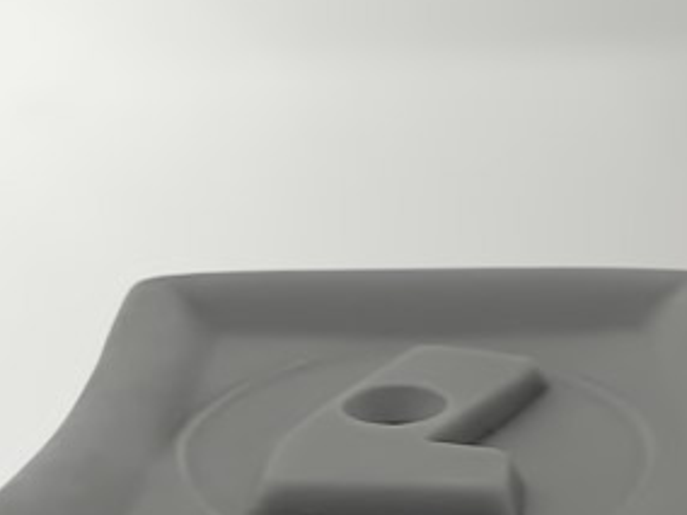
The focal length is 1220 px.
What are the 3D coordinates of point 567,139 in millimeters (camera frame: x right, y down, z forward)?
(51, -27, 273)

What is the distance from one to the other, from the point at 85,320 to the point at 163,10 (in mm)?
76

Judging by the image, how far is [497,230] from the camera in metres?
0.281

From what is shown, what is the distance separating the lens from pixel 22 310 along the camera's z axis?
11.67 inches

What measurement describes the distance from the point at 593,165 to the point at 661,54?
2.9 cm

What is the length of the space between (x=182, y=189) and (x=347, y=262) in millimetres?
41

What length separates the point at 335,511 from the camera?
80mm

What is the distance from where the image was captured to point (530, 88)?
27.1cm

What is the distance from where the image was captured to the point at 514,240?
11.07 inches

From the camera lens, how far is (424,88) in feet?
0.895

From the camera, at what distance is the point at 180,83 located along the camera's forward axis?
0.277 m

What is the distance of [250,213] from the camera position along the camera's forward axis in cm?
28.5

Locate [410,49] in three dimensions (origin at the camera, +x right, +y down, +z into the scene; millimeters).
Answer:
(15, -46, 270)

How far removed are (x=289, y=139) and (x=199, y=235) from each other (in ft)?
0.103

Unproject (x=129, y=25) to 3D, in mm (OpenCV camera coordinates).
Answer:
(-47, -51, 274)

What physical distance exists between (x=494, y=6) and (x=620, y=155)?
4.4 cm

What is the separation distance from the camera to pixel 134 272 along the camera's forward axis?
0.291m
